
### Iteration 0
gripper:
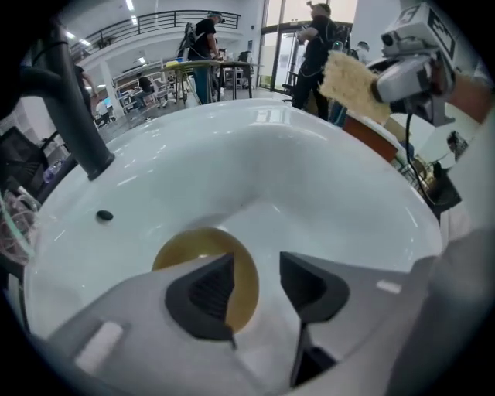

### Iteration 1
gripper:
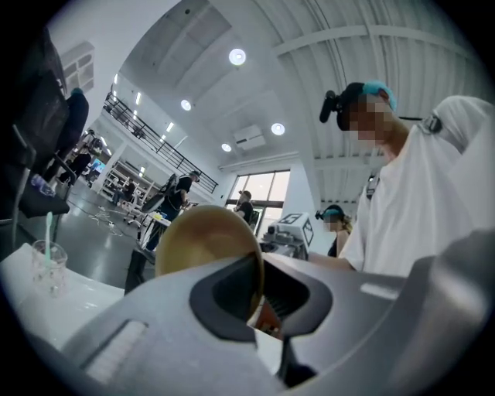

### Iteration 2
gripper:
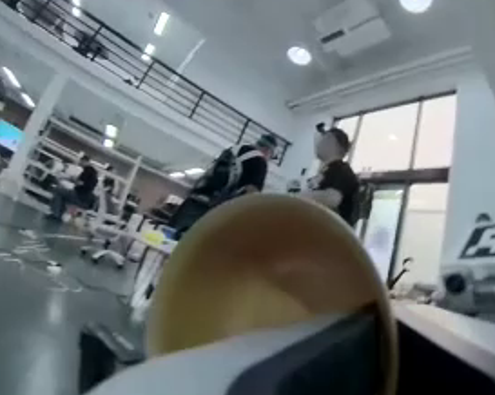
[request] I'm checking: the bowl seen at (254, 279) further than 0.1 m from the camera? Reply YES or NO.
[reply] YES
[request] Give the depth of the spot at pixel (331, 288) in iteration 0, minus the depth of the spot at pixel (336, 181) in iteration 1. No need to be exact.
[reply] -2.5 m
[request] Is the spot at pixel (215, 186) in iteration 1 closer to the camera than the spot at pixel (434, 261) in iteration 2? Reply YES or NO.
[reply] NO
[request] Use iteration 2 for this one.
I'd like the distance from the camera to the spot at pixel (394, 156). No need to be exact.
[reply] roughly 4.6 m
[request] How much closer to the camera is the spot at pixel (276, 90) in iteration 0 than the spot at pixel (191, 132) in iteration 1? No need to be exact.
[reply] 2.0 m
